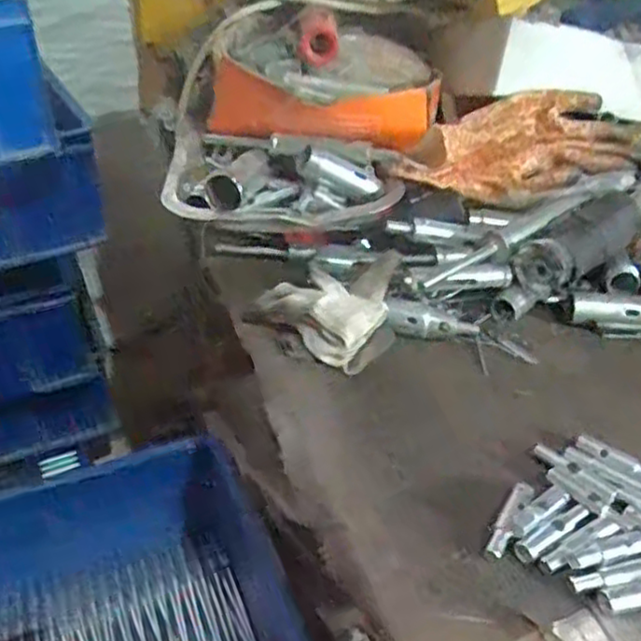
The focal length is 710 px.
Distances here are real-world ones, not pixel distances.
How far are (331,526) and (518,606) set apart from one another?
101 millimetres

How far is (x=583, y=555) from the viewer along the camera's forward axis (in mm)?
354

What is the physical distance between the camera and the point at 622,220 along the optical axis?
0.53 metres

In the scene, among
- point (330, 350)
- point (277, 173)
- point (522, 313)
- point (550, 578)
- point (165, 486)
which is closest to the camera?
point (550, 578)

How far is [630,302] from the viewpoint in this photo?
1.722ft

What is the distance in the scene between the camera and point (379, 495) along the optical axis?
0.39 meters

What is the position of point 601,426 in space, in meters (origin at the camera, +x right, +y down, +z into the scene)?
(0.182, 0.069, 0.452)

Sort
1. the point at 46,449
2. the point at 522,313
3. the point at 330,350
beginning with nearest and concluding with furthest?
the point at 330,350
the point at 522,313
the point at 46,449

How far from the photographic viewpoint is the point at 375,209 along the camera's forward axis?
537mm

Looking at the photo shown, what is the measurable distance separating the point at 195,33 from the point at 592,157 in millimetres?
364

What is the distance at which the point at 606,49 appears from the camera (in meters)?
0.61

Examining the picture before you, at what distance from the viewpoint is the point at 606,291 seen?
0.53 m

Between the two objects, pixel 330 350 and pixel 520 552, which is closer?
pixel 520 552

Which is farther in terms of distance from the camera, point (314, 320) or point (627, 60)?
point (627, 60)

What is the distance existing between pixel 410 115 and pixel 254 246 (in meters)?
0.16

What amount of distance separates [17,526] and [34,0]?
0.68 meters

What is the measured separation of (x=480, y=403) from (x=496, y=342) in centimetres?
6.3

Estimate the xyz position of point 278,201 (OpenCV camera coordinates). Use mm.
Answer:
(-32, -93, 560)

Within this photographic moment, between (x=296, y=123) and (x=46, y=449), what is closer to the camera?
(x=296, y=123)

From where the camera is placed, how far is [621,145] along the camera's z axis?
595 millimetres

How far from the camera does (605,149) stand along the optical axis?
1.916 feet

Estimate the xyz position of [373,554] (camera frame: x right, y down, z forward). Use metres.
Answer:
(0.027, 0.119, 0.357)

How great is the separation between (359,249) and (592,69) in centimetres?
26.4
